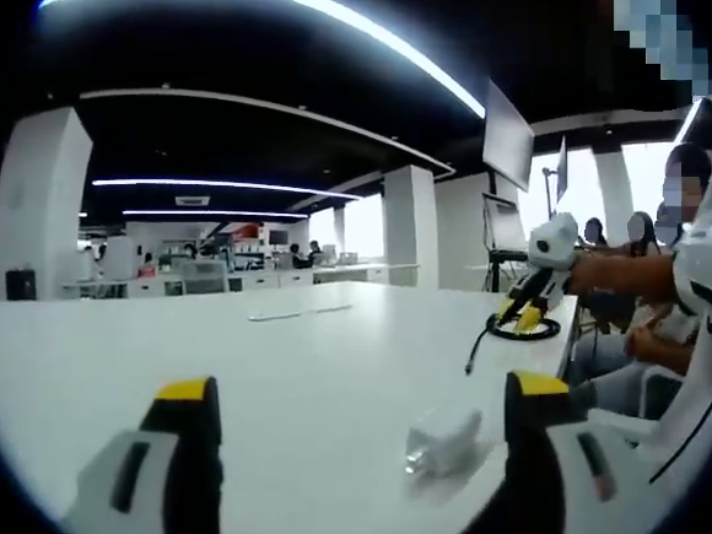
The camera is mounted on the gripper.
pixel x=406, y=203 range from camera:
4890 millimeters
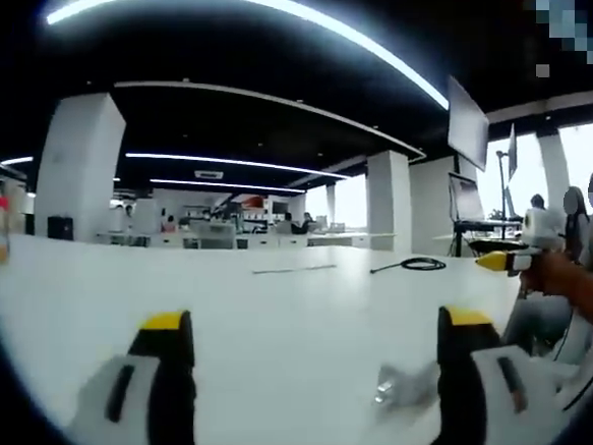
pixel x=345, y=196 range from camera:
6389 millimeters
